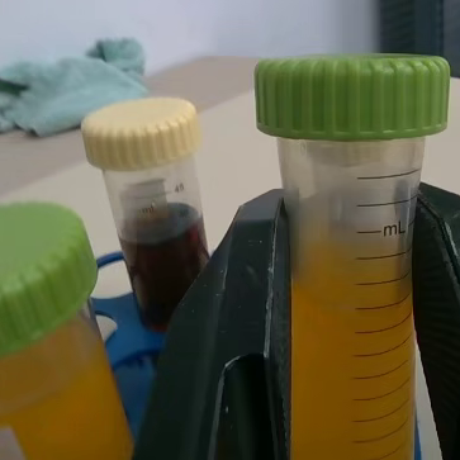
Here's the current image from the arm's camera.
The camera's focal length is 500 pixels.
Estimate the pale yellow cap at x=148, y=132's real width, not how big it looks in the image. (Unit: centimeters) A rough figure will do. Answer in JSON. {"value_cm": 3}
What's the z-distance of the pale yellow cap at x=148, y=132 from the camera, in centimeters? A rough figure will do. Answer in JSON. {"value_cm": 14}
